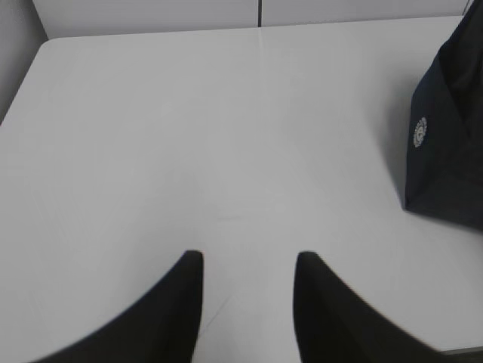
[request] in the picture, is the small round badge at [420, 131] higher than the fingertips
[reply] Yes.
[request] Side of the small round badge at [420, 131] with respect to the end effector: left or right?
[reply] Right.
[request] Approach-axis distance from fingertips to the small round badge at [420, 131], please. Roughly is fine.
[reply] 0.31 meters.
